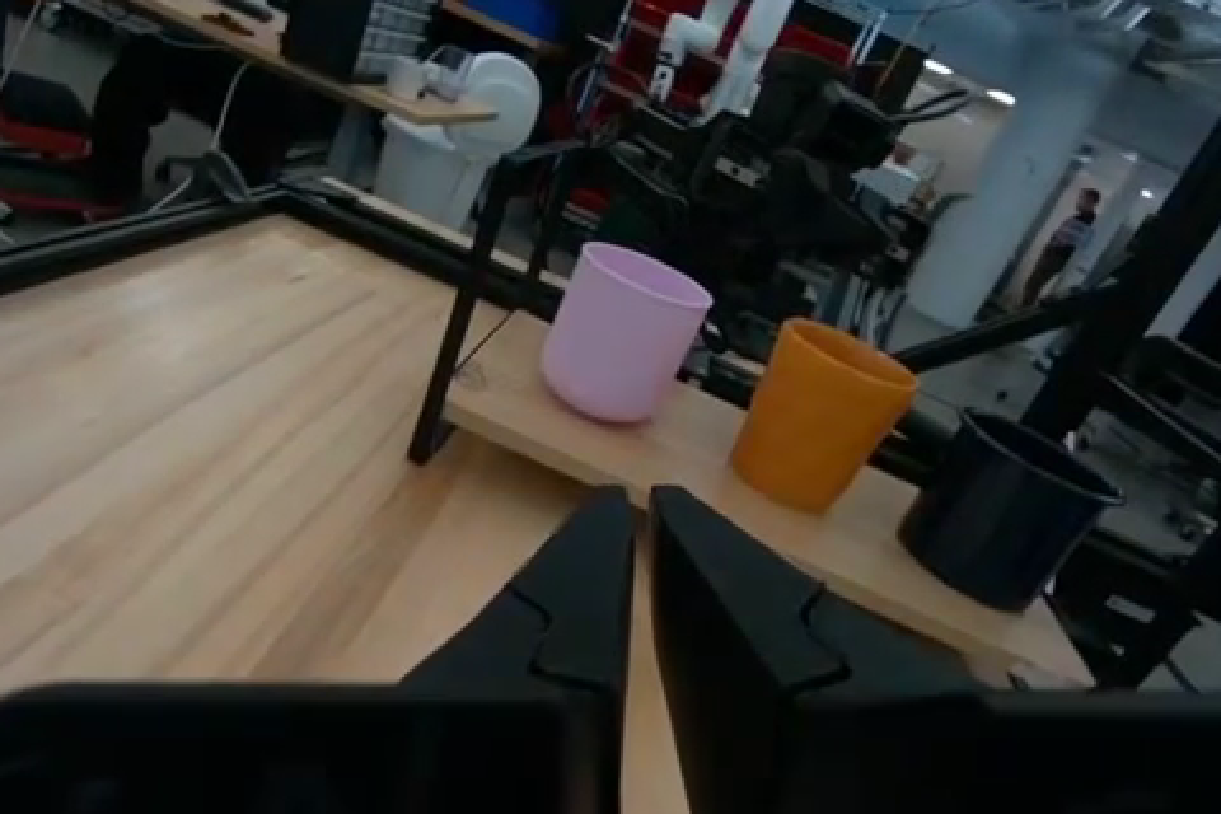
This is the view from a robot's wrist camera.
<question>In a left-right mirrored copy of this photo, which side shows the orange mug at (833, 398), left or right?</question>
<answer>left</answer>
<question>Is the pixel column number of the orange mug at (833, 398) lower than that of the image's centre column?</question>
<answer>no</answer>
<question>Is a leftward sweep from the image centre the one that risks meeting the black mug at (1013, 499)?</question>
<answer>no</answer>
